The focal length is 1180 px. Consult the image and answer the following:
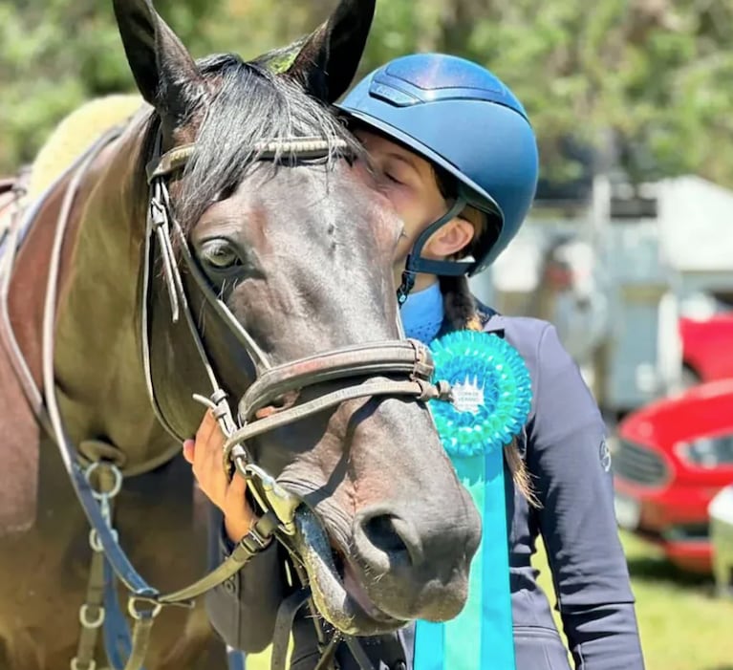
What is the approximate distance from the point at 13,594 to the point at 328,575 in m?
1.25

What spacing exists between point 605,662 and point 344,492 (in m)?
0.59

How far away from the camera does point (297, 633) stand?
224 cm

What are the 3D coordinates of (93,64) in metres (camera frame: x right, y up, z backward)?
(-1.93, 1.91, -8.36)

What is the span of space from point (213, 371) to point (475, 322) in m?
0.55

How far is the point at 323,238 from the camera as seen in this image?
1894 millimetres

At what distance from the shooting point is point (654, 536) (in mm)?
7000

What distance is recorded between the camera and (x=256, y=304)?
1909mm

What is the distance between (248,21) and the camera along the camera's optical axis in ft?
33.8

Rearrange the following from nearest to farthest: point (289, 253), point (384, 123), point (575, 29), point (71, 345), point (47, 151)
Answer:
1. point (289, 253)
2. point (384, 123)
3. point (71, 345)
4. point (47, 151)
5. point (575, 29)

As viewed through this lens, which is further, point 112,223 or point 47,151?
point 47,151

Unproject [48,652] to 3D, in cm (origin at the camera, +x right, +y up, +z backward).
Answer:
(-75, -75, -279)

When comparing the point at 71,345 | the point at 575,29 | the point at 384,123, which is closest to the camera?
the point at 384,123

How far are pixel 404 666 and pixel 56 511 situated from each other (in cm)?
104

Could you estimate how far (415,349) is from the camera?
1848 mm

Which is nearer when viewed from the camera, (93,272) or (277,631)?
(277,631)

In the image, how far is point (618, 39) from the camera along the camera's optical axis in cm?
1029

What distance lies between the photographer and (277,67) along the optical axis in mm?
2250

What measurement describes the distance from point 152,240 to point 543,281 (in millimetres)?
11562

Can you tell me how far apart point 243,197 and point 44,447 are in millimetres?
1095

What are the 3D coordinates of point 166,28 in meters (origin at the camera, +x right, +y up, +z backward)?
(-0.37, 0.56, -2.17)

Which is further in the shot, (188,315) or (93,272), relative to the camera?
(93,272)

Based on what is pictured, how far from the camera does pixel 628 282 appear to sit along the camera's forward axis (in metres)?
14.0
